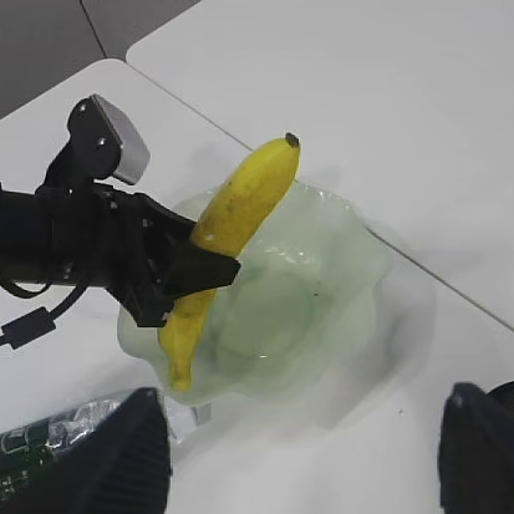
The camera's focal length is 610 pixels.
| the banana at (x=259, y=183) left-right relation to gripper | left |
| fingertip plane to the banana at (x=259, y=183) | 25.3 cm |
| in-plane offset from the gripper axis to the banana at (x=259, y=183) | left by 1.9 cm, down by 2.7 cm |
